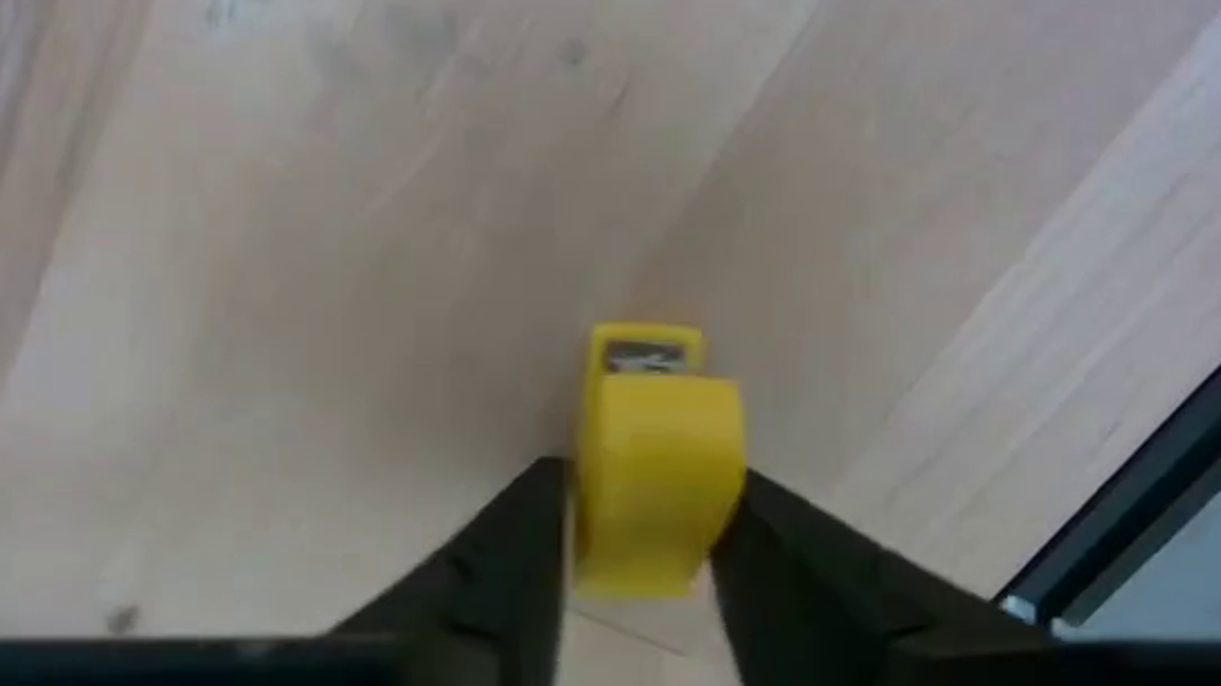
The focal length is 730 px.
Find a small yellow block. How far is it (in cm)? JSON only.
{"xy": [659, 457], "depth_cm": 8.7}
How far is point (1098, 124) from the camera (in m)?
0.100
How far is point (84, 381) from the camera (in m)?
0.105
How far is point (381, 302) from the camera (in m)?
0.104
